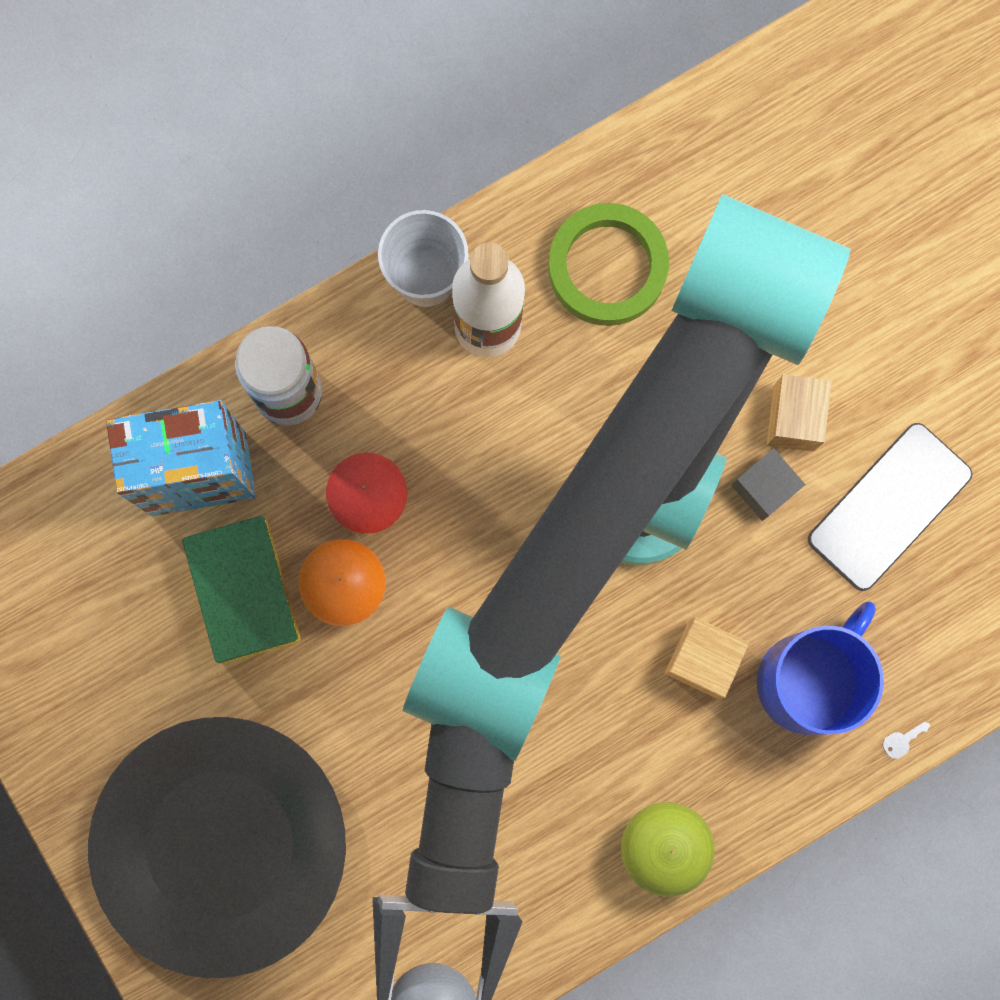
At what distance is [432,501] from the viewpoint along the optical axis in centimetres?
169.3

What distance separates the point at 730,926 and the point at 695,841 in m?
1.02

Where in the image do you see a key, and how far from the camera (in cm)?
[902,741], 166.9 cm

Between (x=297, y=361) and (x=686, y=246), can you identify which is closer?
(x=297, y=361)

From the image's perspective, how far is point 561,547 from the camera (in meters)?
1.29

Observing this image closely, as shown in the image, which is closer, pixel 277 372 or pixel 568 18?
pixel 277 372

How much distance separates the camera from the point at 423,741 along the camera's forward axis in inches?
65.63

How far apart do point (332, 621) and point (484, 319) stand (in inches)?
11.46

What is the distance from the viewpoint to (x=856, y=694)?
5.451 ft

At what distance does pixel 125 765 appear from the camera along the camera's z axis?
1.64 metres

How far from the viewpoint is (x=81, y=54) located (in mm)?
2696

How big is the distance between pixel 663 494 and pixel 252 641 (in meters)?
0.50

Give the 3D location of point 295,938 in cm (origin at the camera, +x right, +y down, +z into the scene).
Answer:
(-17.4, 37.4, 162.8)

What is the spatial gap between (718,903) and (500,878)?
3.207 feet

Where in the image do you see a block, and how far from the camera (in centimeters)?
(707, 658), 162.7 centimeters

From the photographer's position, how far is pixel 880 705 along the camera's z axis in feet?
5.50

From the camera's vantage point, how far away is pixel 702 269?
1190mm

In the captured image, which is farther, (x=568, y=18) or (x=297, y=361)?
(x=568, y=18)

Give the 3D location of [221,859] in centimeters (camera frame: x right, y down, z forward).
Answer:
(-24.0, 31.0, 164.9)
